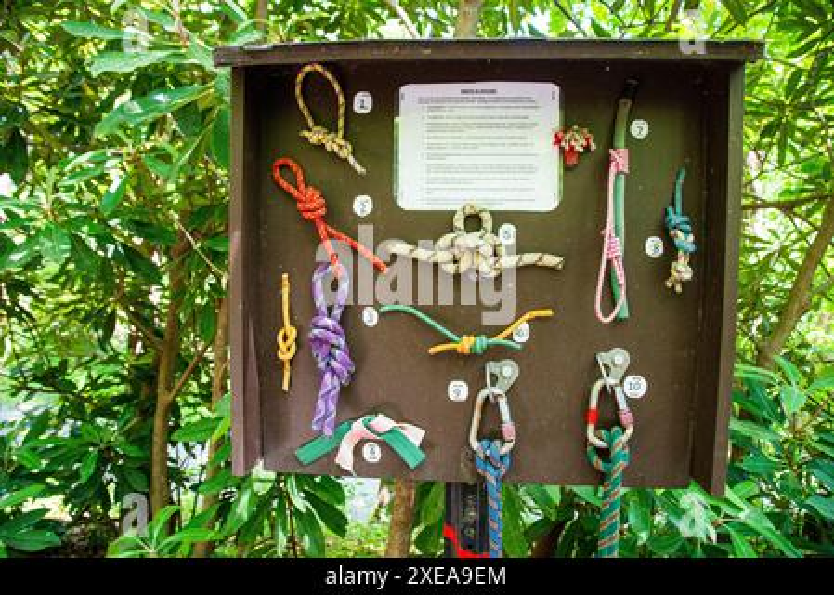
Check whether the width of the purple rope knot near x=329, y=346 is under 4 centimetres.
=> No.
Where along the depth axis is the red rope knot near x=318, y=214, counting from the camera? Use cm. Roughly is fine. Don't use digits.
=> One hundred fifty-four centimetres.
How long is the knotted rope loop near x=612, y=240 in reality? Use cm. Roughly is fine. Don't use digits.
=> Twenty-nine centimetres.
